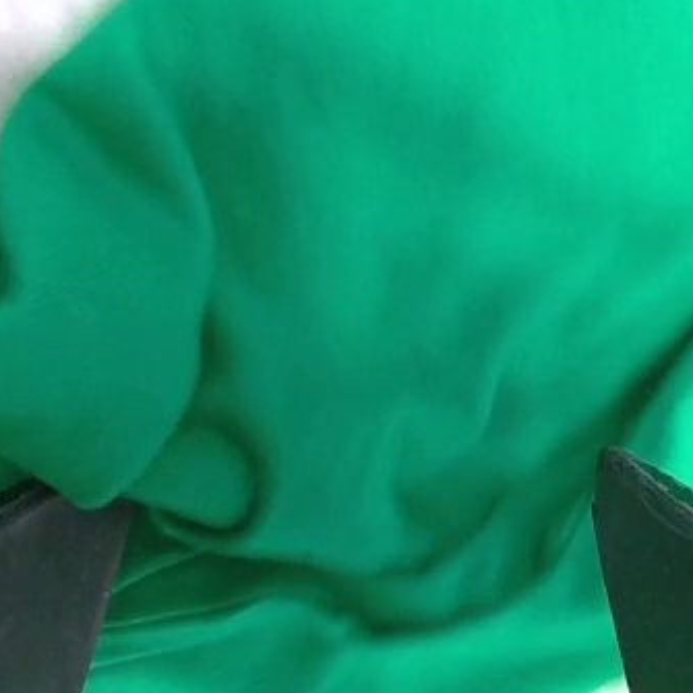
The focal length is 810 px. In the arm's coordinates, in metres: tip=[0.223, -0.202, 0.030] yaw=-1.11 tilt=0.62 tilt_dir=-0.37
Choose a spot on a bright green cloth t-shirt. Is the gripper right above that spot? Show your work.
Bright green cloth t-shirt: pixel (472, 174)
Spot straight below the gripper: (345, 446)
Offset right in the image ≈ 0.025 m
Offset up in the image ≈ 0.049 m
Image right, in the arm's axes = (cos(yaw), sin(yaw)) = (cos(-1.11), sin(-1.11)) = (0.445, -0.896)
Image up, in the arm's axes = (-sin(yaw), cos(yaw)) = (0.896, 0.445)
Move = offset right × image right + offset up × image up = 0.025 × (0.445, -0.896) + 0.049 × (0.896, 0.445) = (0.055, -0.001) m
Target = tip + move = (0.223, -0.202) + (0.055, -0.001) = (0.278, -0.203) m
Distance to move = √(0.055² + (-0.001)²) = 0.055 m
Lined up (within 0.02 m)? 0.055 ≥ 0.02, so no
